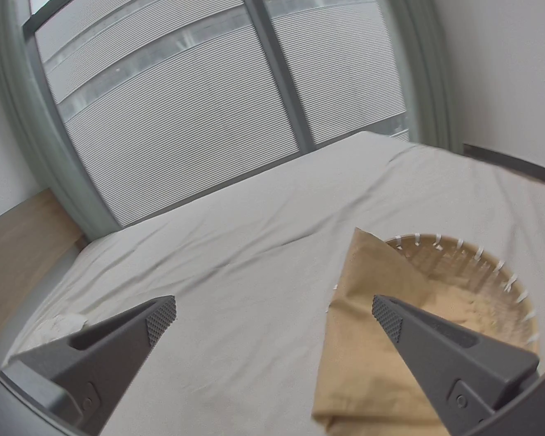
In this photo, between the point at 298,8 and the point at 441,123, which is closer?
the point at 298,8

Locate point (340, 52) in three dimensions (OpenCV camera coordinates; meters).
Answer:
(0.382, -0.899, 0.932)

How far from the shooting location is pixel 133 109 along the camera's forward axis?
3.279 feet

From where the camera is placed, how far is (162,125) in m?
1.074

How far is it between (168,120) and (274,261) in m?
1.043

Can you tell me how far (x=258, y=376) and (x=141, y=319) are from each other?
1.060 ft

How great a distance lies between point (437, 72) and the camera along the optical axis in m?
0.873

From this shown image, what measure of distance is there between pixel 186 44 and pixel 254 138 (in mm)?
676

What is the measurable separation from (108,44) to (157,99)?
0.481 metres

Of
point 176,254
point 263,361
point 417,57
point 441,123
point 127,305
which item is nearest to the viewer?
point 263,361

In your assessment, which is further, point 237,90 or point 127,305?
point 237,90

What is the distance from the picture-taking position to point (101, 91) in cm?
91.1

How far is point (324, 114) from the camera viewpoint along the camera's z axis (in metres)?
1.099

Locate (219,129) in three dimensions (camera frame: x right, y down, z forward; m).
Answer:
(-0.309, -0.507, 1.142)

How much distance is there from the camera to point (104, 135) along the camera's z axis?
3.393 ft

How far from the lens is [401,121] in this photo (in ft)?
3.753

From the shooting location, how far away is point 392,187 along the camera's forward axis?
1.912 feet

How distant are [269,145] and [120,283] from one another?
1.034 metres

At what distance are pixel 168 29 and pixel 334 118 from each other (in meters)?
1.086

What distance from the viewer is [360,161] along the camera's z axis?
0.799 meters

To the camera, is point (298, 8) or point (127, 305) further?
point (298, 8)

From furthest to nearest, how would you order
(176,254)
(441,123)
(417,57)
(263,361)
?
(441,123)
(417,57)
(176,254)
(263,361)

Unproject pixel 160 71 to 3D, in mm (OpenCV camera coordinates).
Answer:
(-629, -800, 932)
